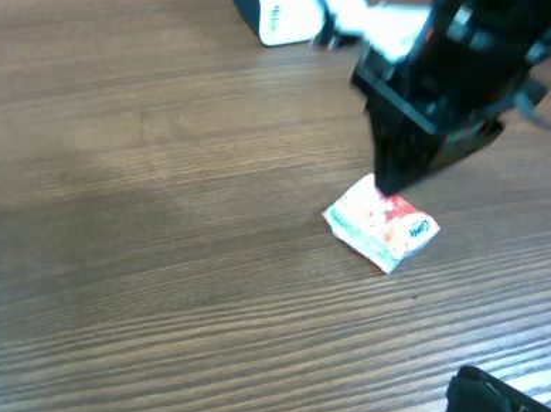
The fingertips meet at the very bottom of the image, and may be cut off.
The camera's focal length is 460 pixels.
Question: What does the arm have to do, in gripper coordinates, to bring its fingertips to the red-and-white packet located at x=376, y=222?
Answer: Right by 0.121 meters / down by 0.072 meters / forward by 0.239 meters

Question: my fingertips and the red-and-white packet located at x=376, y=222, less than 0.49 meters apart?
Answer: Yes

